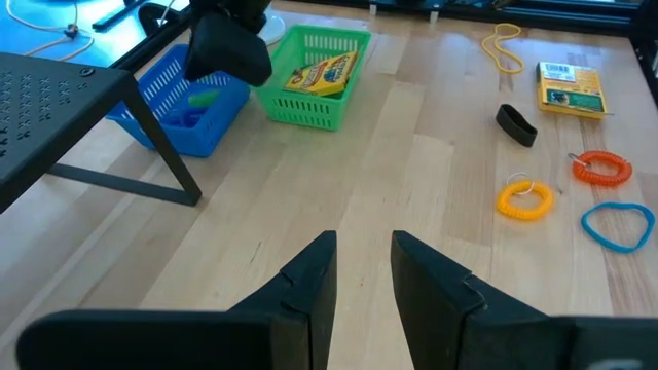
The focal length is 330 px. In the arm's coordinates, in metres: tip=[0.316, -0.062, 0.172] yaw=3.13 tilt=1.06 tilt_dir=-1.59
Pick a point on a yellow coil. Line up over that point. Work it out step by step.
Yellow coil: at (526, 198)
Going straight down, the gripper lands: below the image
Gap right in the image: about 0.186 m
Gap up in the image: about 0.153 m
Image right, in the arm's axes = (cos(yaw), sin(yaw)) = (cos(3.13), sin(3.13)) = (-1.000, 0.012)
Image up, in the arm's axes = (-sin(yaw), cos(yaw)) = (-0.012, -1.000)
Move = gap right * image right + gap up * image up = 0.186 * (-1.000, 0.012) + 0.153 * (-0.012, -1.000) = (-0.188, -0.151) m
Goal = tip + move = (0.316, -0.062) + (-0.188, -0.151) = (0.128, -0.213) m
Distance to move = sqrt((-0.188)^2 + (-0.151)^2) = 0.241 m
Lined up before moving (within 0.02 m)? 0.241 >= 0.02, so no
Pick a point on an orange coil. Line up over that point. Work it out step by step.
Orange coil: at (600, 168)
Going straight down, the gripper lands: below the image
Gap right in the image: about 0.281 m
Gap up in the image: about 0.192 m
Image right, in the arm's axes = (cos(yaw), sin(yaw)) = (cos(3.13), sin(3.13)) = (-1.000, 0.012)
Image up, in the arm's axes = (-sin(yaw), cos(yaw)) = (-0.012, -1.000)
Move = gap right * image right + gap up * image up = 0.281 * (-1.000, 0.012) + 0.192 * (-0.012, -1.000) = (-0.283, -0.189) m
Goal = tip + move = (0.316, -0.062) + (-0.283, -0.189) = (0.033, -0.251) m
Distance to move = sqrt((-0.283)^2 + (-0.189)^2) = 0.340 m
Lined up before moving (within 0.02 m)? 0.340 >= 0.02, so no
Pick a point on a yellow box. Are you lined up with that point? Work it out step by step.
Yellow box: at (320, 75)
Going straight down, the gripper lands: below the image
Gap right in the image: about -0.026 m
Gap up in the image: about 0.327 m
Image right, in the arm's axes = (cos(yaw), sin(yaw)) = (cos(3.13), sin(3.13)) = (-1.000, 0.012)
Image up, in the arm's axes = (-sin(yaw), cos(yaw)) = (-0.012, -1.000)
Move = gap right * image right + gap up * image up = -0.026 * (-1.000, 0.012) + 0.327 * (-0.012, -1.000) = (0.022, -0.327) m
Goal = tip + move = (0.316, -0.062) + (0.022, -0.327) = (0.338, -0.389) m
Distance to move = sqrt(0.022^2 + (-0.327)^2) = 0.328 m
Lined up (within 0.02 m)? 0.328 >= 0.02, so no
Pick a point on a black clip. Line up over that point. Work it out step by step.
Black clip: at (516, 124)
Going straight down, the gripper lands: below the image
Gap right in the image: about 0.203 m
Gap up in the image: about 0.248 m
Image right, in the arm's axes = (cos(yaw), sin(yaw)) = (cos(3.13), sin(3.13)) = (-1.000, 0.012)
Image up, in the arm's axes = (-sin(yaw), cos(yaw)) = (-0.012, -1.000)
Move = gap right * image right + gap up * image up = 0.203 * (-1.000, 0.012) + 0.248 * (-0.012, -1.000) = (-0.206, -0.246) m
Goal = tip + move = (0.316, -0.062) + (-0.206, -0.246) = (0.110, -0.308) m
Distance to move = sqrt((-0.206)^2 + (-0.246)^2) = 0.321 m
Lined up before moving (within 0.02 m)? 0.321 >= 0.02, so no
